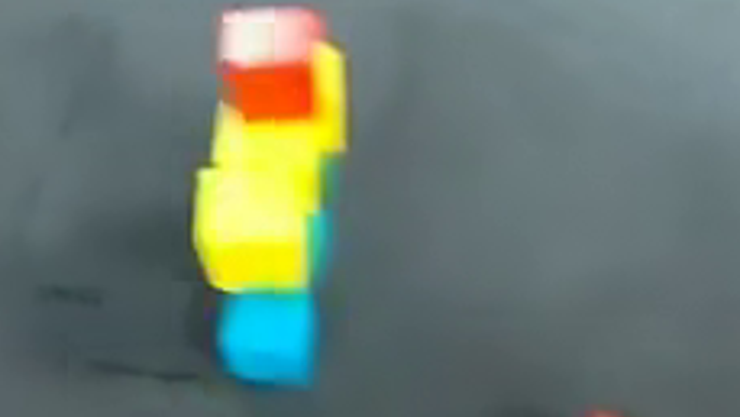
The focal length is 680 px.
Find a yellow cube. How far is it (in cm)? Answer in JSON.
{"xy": [250, 214], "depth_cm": 21.7}
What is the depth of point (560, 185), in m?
0.320
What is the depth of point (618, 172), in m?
0.321
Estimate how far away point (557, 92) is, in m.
0.352
